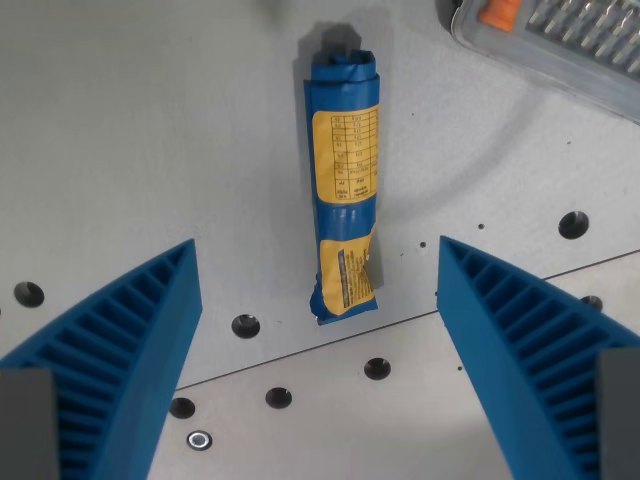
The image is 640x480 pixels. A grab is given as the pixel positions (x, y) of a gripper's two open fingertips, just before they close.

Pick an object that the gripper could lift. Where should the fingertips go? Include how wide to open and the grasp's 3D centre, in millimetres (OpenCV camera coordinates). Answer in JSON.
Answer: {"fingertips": [[292, 193], [393, 188]], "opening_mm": 57, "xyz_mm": [11, -31, 342]}

